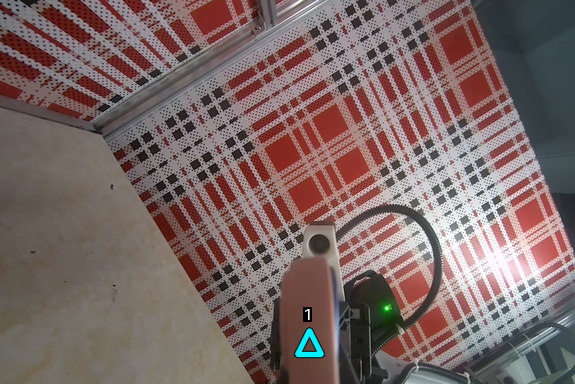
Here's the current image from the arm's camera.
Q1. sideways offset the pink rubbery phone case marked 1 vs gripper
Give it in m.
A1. left 0.001 meters

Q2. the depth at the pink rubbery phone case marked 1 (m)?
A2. around 0.062 meters

